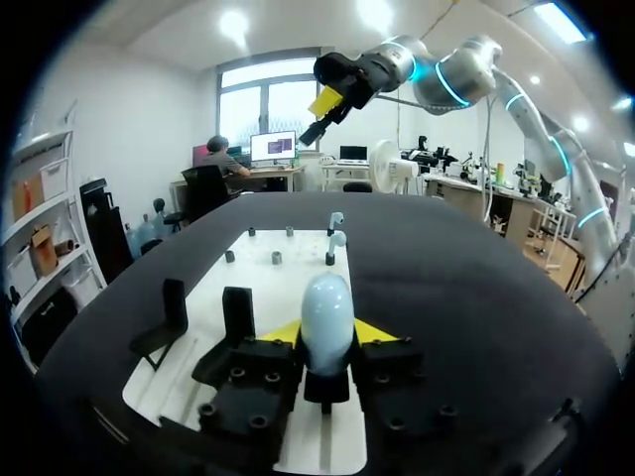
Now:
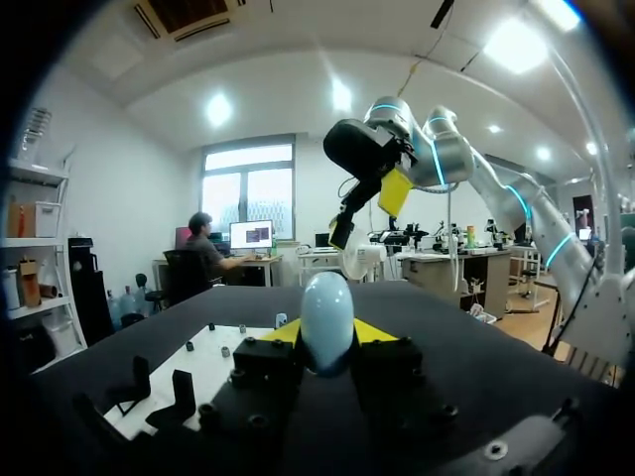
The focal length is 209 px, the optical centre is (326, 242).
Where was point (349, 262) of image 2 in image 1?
[380, 173]
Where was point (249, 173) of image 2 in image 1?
[270, 86]
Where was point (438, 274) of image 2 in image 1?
[465, 201]
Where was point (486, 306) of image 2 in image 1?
hidden
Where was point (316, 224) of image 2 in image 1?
[340, 137]
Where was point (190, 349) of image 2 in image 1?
[231, 259]
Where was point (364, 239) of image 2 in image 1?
[395, 153]
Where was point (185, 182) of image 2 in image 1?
[199, 102]
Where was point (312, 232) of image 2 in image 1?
[336, 144]
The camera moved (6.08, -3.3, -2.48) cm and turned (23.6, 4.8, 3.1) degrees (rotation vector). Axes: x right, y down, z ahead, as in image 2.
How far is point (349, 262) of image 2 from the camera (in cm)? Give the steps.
Match in image 1: (380, 173)
Lens distortion: small
Corrected for the turn = (380, 173) rotated by (-23.6, -4.8, -3.1) degrees = (358, 260)
Parallax in x = 358 - 349 = 9 px, too small to triangulate
Depth by eye ≈ 121.9 cm
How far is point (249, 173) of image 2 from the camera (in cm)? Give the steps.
Match in image 1: (270, 86)
Lens distortion: too large to triangulate
Depth by eye ≈ 291.6 cm
